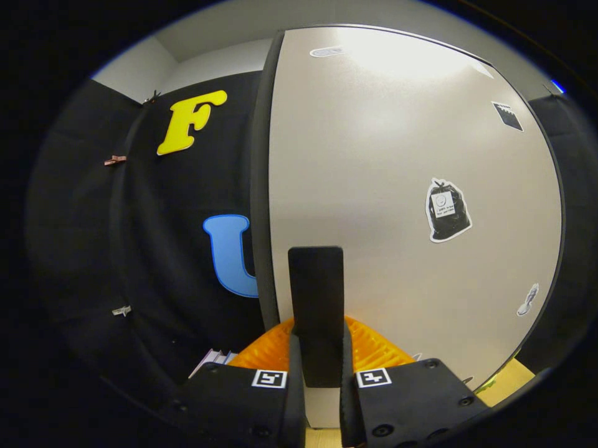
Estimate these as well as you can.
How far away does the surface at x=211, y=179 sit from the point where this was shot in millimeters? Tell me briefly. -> Looks like 607 mm.
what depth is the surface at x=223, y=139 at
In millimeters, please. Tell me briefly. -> That's 620 mm.
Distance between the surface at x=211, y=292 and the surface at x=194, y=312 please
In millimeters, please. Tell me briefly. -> Looks like 121 mm.
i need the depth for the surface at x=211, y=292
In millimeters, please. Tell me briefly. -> Roughly 567 mm from the viewpoint.
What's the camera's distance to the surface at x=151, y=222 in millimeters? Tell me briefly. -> Estimated at 564 mm.
